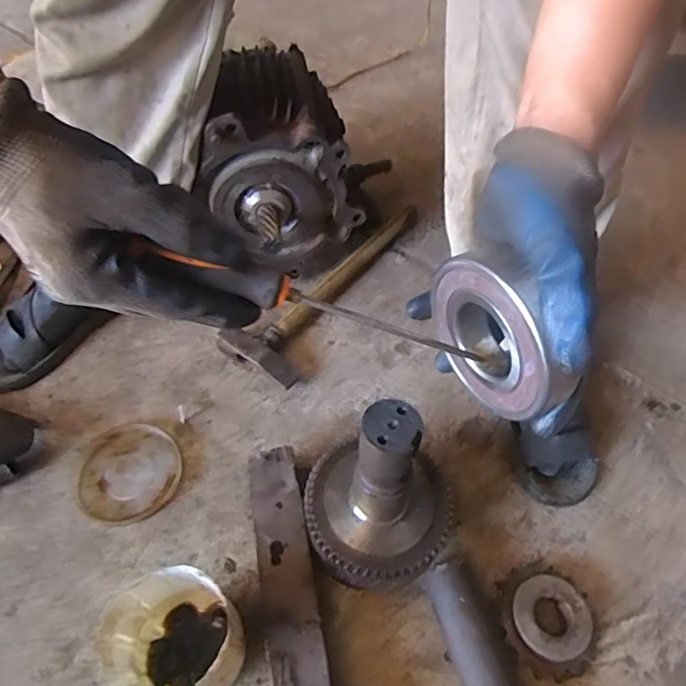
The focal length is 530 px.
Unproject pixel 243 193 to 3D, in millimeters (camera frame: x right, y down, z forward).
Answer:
(-121, -182, 650)

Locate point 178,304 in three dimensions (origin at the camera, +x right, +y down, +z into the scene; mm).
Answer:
(-85, -20, 276)

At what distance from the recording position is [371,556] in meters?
0.462

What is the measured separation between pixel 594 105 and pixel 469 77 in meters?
0.206

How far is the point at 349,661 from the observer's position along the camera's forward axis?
51.0 cm

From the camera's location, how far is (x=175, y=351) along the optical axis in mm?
720

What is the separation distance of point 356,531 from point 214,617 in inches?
6.70

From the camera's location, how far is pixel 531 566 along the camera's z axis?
559mm

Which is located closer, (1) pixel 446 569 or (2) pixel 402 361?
(1) pixel 446 569

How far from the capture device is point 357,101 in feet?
3.603

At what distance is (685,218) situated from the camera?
2.947 ft

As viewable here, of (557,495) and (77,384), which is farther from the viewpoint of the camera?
(77,384)

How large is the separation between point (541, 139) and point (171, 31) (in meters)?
0.383

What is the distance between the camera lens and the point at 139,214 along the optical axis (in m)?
0.250

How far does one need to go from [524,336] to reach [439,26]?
3.849 feet

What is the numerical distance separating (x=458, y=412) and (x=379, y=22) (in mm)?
1119

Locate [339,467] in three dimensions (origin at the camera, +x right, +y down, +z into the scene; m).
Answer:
(-0.003, 0.118, 0.505)

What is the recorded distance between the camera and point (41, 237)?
245 mm

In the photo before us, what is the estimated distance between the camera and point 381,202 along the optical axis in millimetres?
915

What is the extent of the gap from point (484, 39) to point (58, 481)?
62.3 centimetres

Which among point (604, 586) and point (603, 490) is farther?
point (603, 490)

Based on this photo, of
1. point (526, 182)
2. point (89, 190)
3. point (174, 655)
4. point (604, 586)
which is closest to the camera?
point (89, 190)

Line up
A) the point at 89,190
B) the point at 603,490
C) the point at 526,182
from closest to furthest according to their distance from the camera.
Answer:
the point at 89,190
the point at 526,182
the point at 603,490
